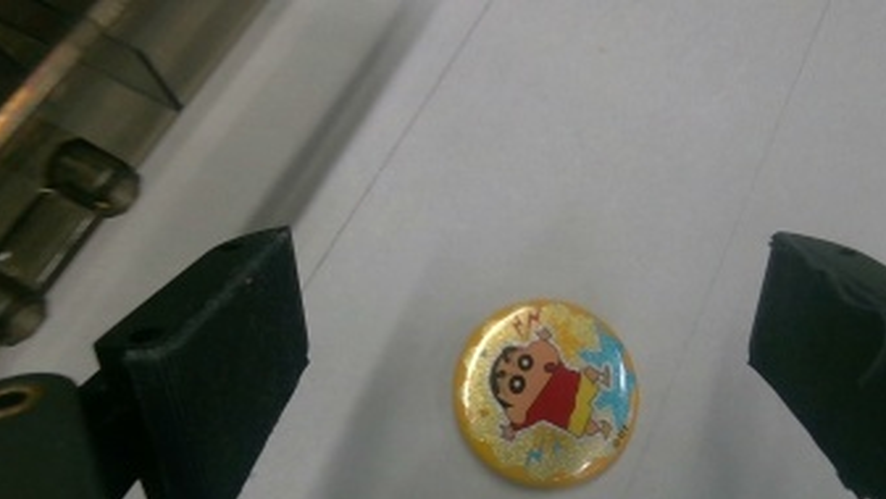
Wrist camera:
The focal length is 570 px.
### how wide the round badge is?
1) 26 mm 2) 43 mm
2)

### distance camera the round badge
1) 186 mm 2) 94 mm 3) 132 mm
3)

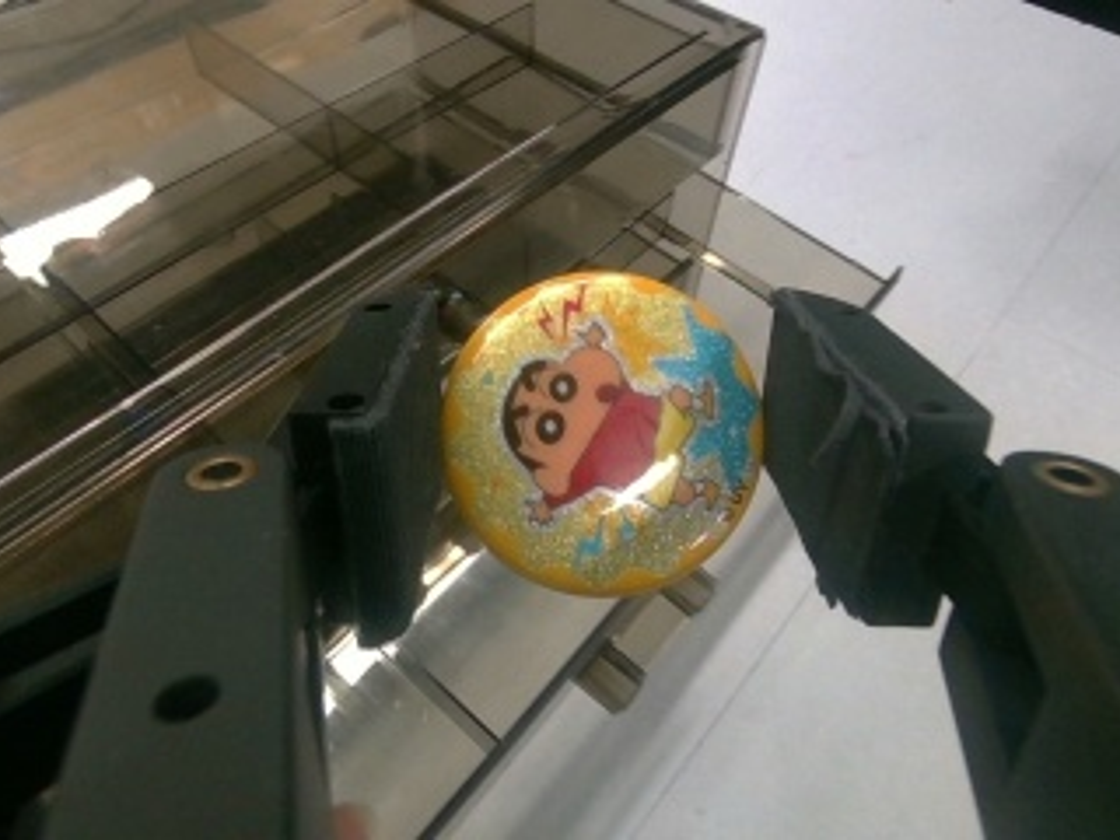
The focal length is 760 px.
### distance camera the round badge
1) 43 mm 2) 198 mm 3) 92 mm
3)

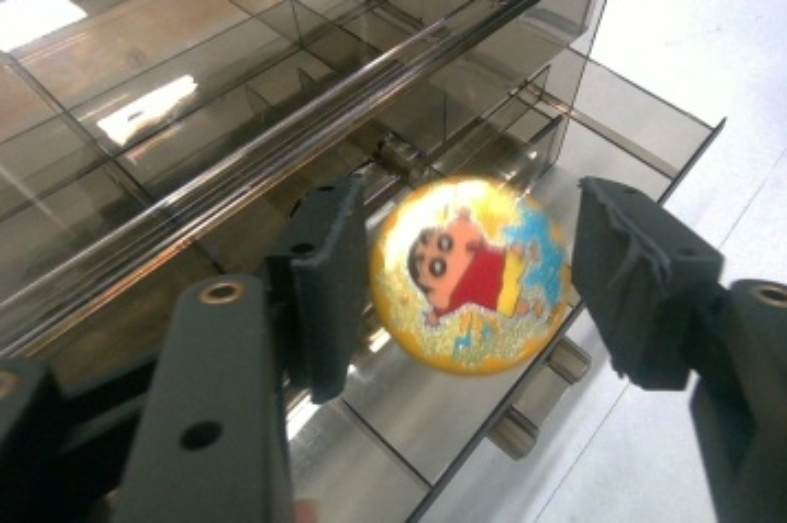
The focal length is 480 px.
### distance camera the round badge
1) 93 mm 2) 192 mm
1)

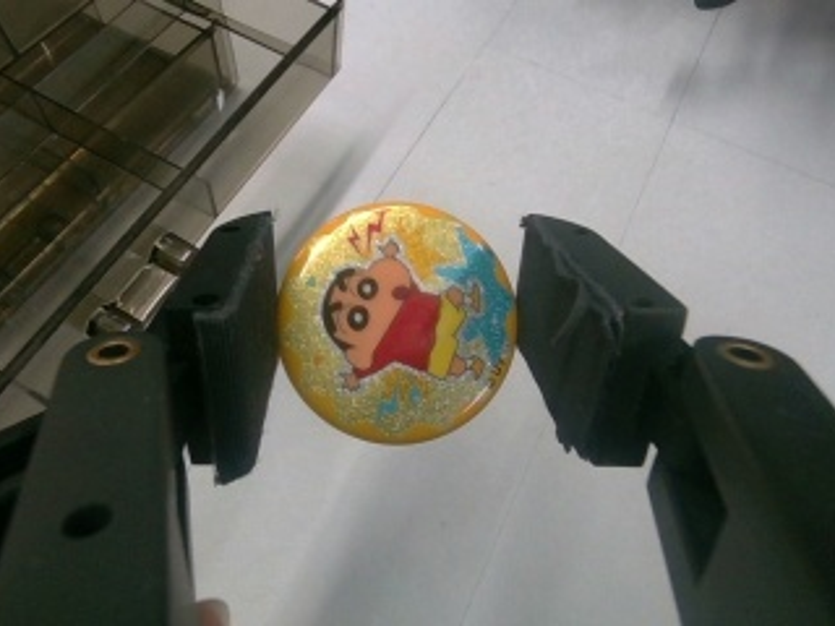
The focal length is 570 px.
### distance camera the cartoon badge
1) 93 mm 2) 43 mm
1)

